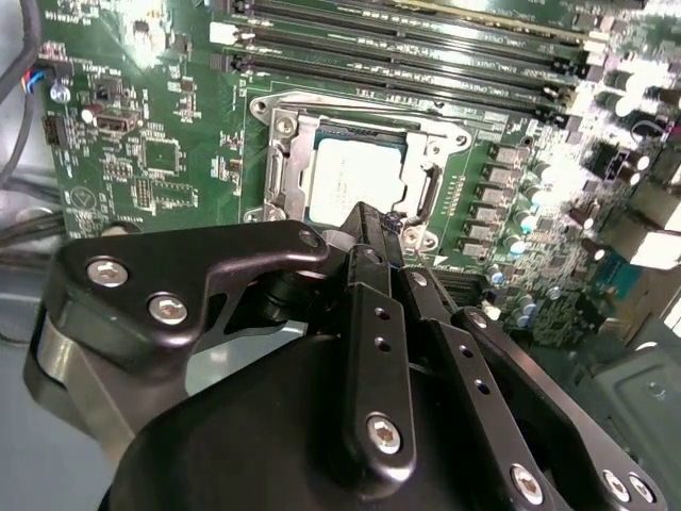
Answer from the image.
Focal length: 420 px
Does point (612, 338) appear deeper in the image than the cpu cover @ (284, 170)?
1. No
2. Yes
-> 2.
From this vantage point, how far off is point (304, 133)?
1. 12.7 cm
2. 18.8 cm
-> 2.
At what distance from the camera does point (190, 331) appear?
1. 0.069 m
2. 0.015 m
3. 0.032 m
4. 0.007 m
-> 1.
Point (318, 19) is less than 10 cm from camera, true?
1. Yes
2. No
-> 2.
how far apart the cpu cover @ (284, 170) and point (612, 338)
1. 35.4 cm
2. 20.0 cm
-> 2.
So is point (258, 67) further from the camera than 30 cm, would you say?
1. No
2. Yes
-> 1.
